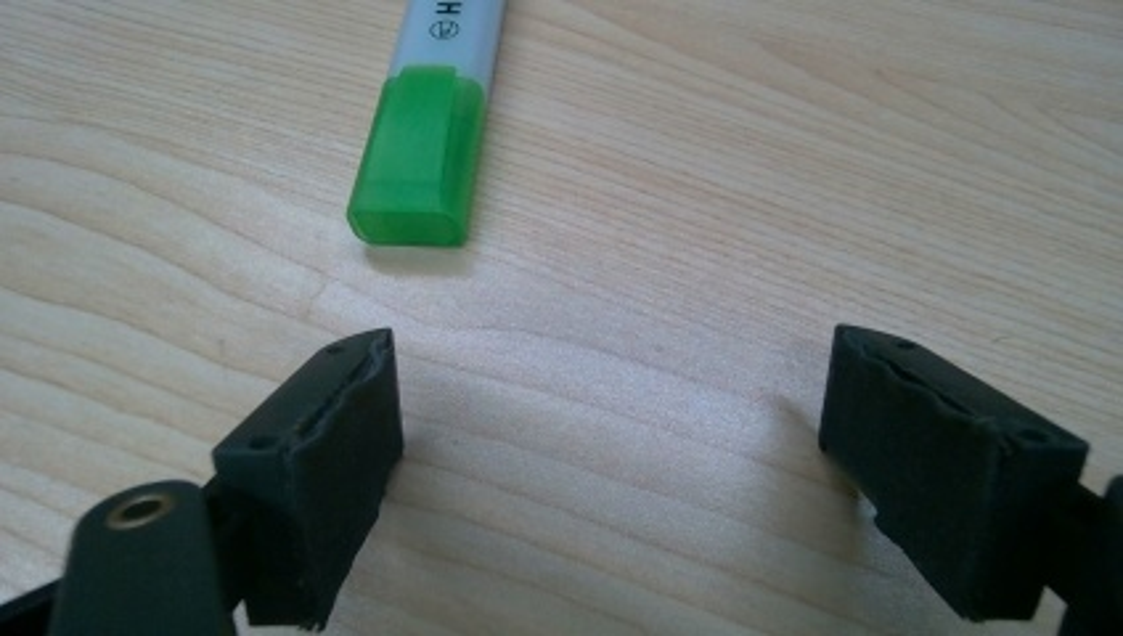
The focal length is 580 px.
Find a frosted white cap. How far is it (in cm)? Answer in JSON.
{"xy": [451, 30], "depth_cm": 14.2}
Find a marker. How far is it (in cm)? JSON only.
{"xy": [411, 194], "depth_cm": 11.7}
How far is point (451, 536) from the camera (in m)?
0.099
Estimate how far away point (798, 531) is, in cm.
9.9
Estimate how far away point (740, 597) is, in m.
0.094
